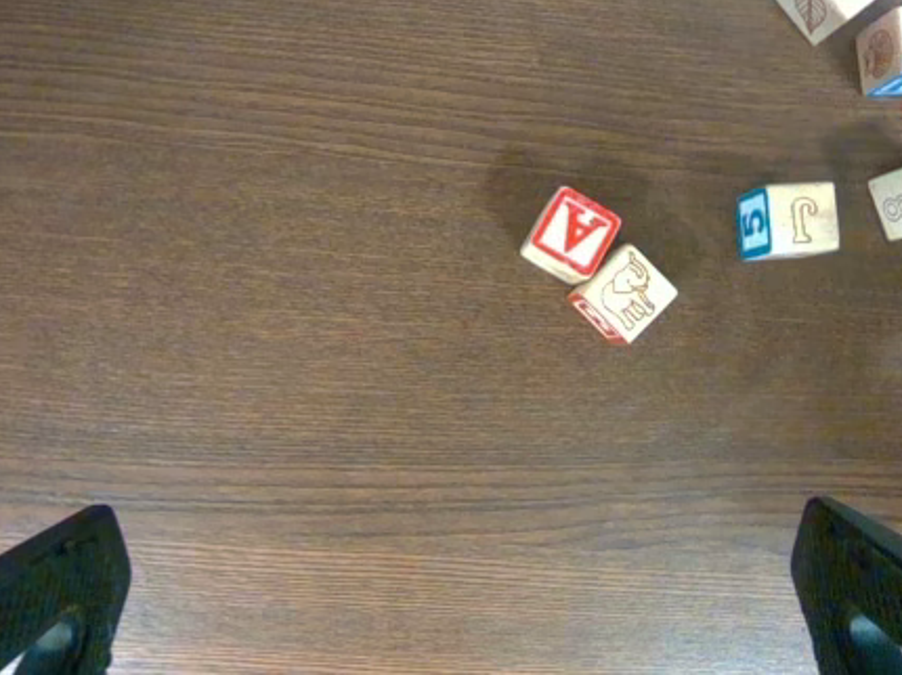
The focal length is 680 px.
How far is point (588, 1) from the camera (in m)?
0.327
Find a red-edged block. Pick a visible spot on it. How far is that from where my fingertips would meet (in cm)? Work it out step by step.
Where the fingertips would meet: pixel (458, 541), depth ~ 9.5 cm
Red-edged block: pixel (569, 242), depth ~ 28.5 cm
Forward = object depth - fingertip depth = 28.5 - 9.5 = 19.0 cm
Right of the fingertips ~ 4.4 cm
Down from the fingertips ~ -5.8 cm
Straight-line distance = sqrt(forward**2 + right**2 + down**2) = sqrt(19.0**2 + 4.4**2 + (-5.8)**2) = 20.3 cm
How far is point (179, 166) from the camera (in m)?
0.310
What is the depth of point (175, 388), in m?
0.301
